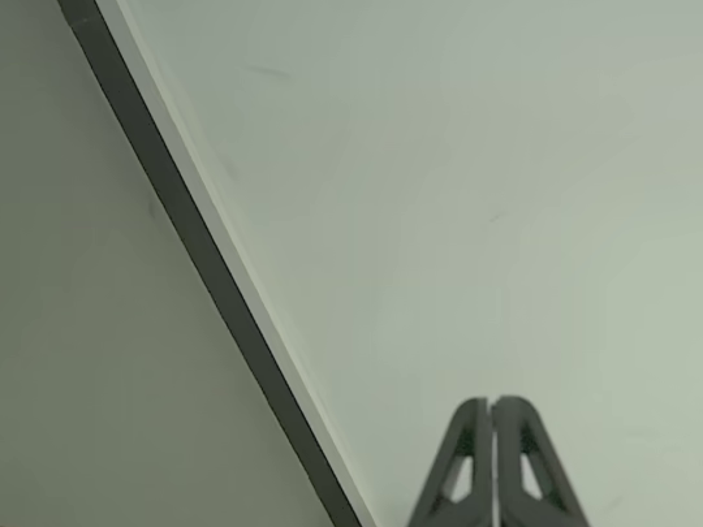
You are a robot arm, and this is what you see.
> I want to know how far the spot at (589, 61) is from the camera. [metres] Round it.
It's about 0.62 metres away.
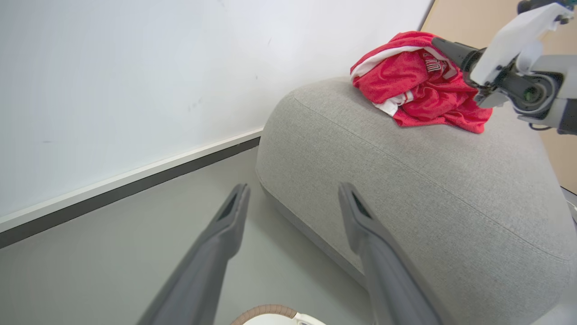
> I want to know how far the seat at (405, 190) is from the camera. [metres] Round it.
It's about 0.32 metres away.
